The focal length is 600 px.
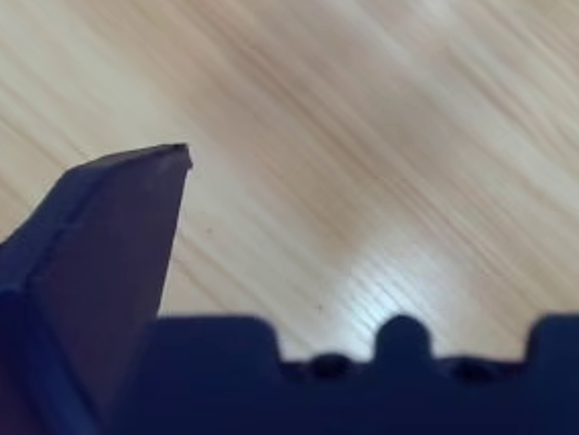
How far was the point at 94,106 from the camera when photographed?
10.93 inches

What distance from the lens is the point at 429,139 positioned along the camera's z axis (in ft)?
0.882

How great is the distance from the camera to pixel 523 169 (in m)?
0.267

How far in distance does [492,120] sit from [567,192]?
0.161ft

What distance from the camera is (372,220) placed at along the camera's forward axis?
273mm

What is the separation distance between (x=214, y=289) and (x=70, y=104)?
101 mm

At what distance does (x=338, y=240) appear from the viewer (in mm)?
274

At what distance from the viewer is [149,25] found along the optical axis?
274mm

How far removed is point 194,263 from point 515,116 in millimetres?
160

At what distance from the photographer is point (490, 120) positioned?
0.874ft

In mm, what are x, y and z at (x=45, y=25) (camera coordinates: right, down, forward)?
(-103, -83, 277)

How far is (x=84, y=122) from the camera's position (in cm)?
27.8

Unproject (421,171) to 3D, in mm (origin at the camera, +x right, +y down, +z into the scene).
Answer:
(60, -21, 270)

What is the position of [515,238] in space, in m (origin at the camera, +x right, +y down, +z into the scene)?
(0.104, 0.011, 0.269)

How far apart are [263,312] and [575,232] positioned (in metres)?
0.149

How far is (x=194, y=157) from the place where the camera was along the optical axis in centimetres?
27.6

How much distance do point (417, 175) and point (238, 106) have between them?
0.086 m
